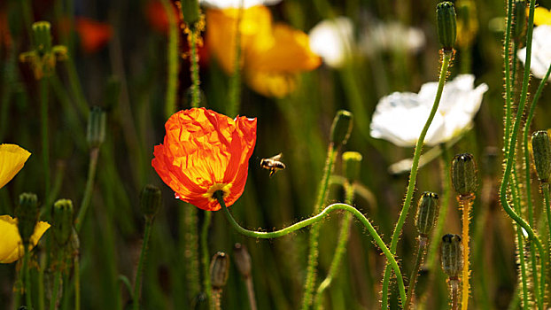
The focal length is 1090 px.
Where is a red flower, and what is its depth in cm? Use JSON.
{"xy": [205, 156], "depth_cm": 51.4}
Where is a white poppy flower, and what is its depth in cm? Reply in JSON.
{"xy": [417, 110], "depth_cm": 69.0}
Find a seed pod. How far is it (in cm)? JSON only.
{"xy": [27, 215], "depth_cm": 50.6}
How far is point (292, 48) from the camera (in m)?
0.949
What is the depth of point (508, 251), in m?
0.929
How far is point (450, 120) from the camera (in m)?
0.680
